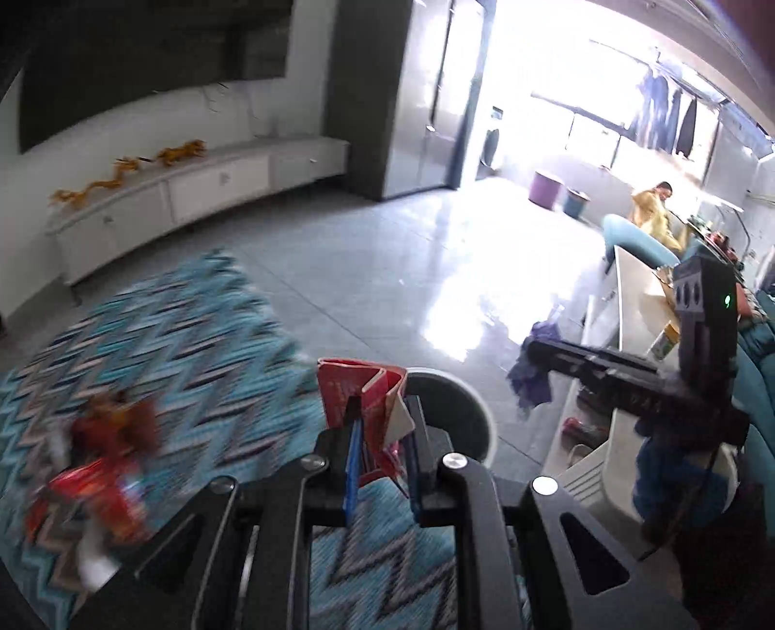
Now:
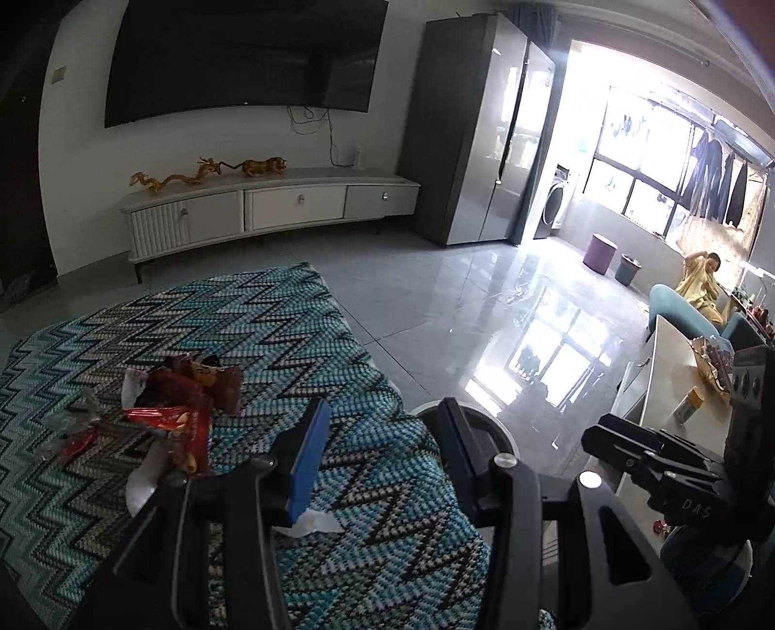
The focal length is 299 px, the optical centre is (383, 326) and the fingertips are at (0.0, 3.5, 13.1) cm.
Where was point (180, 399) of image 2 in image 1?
[101, 450]
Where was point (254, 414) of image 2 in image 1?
[176, 449]
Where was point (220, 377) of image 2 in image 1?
[132, 416]
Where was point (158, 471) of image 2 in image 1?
[101, 535]
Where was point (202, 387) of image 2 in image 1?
[116, 432]
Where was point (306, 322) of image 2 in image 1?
[218, 321]
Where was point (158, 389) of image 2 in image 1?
[81, 443]
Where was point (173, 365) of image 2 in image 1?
[90, 410]
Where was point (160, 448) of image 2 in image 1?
[97, 510]
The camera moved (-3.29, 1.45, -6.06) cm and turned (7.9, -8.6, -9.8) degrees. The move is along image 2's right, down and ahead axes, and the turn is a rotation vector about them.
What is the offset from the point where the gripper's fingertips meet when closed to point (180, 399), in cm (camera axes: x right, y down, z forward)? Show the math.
Match in image 1: (101, 450)
Lens distortion: too large to triangulate
Depth by eye ≈ 22.4 cm
Right of the camera ≈ -18.8 cm
Down from the camera ≈ 6.8 cm
Offset = (right, down, depth) - fingertips = (-18.8, 6.8, 22.4) - (0.0, 3.5, 13.1) = (-18.8, 3.3, 9.3) cm
Between the fingers? no
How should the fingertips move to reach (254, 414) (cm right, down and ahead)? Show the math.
Match in image 1: (176, 449)
Lens distortion: too large to triangulate
Depth by eye ≈ 25.2 cm
Right of the camera ≈ -12.1 cm
Down from the camera ≈ 8.3 cm
Offset = (right, down, depth) - fingertips = (-12.1, 8.3, 25.2) - (0.0, 3.5, 13.1) = (-12.1, 4.8, 12.1) cm
Between the fingers? no
